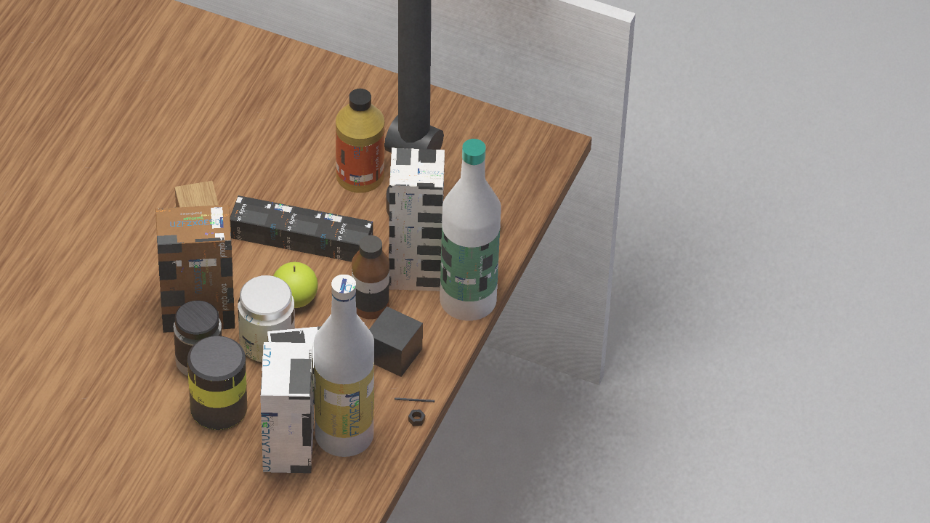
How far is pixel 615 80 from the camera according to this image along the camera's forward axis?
192.01 inches

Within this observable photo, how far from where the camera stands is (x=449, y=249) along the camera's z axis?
451.3cm

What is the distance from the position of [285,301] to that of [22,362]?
362mm

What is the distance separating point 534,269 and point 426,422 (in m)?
0.799

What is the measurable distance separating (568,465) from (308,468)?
93.6 centimetres

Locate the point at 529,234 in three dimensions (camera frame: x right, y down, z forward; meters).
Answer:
(0.087, -0.037, 4.707)

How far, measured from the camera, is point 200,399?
174.49 inches

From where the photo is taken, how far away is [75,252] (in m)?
4.667

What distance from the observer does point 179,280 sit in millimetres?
4500

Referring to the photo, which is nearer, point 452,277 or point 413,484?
point 452,277

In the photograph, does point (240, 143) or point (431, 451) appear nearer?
point (240, 143)

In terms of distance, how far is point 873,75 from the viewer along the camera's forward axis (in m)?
5.839

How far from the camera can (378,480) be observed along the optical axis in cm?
443.1

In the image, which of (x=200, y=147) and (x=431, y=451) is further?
(x=431, y=451)

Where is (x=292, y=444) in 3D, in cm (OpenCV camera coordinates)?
(-21.9, 23.2, 438.9)

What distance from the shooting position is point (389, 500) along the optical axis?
441.1cm

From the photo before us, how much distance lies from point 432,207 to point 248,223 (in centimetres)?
29.0
